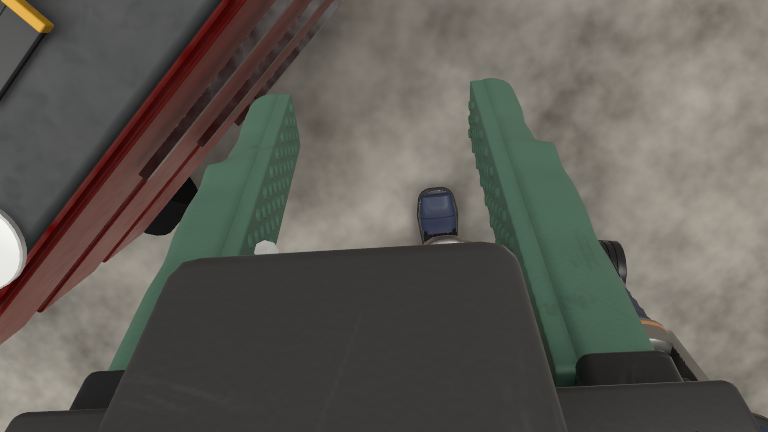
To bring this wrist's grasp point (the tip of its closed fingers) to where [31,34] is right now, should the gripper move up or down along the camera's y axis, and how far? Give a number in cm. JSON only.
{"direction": "up", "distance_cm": 13.8}

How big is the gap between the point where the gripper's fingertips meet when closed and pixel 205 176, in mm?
58

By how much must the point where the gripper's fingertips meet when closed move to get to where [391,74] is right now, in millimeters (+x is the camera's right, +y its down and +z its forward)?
(19, -320, 1276)

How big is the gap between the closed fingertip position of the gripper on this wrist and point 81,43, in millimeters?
491

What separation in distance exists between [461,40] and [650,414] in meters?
1.432

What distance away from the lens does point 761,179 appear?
1.493 meters

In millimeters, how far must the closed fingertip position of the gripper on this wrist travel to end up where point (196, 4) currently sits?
435

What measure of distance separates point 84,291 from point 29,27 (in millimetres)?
1290

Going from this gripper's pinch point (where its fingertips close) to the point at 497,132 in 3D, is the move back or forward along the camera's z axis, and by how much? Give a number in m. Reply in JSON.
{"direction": "back", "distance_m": 0.032}

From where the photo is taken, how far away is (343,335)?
0.141ft

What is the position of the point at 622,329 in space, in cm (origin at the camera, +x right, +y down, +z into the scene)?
(3.4, 1.6, 8.3)

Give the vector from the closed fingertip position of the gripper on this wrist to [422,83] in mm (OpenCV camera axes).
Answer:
(96, -299, 1280)

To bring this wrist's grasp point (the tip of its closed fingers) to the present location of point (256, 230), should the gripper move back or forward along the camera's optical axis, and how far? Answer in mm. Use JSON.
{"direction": "back", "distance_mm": 50}

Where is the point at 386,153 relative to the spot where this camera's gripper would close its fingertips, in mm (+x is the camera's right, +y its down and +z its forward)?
(7, -132, 1336)

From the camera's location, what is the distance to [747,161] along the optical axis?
1.480m

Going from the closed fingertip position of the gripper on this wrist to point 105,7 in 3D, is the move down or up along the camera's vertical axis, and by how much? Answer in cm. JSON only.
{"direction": "up", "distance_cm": 16.2}

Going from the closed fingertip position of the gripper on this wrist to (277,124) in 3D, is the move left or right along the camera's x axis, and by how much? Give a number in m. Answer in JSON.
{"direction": "left", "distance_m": 0.026}

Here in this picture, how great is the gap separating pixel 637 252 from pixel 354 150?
2.632 feet

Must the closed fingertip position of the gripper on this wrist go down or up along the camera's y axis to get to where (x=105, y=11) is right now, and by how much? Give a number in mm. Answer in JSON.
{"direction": "up", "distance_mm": 159}

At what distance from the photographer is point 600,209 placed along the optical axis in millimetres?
1530
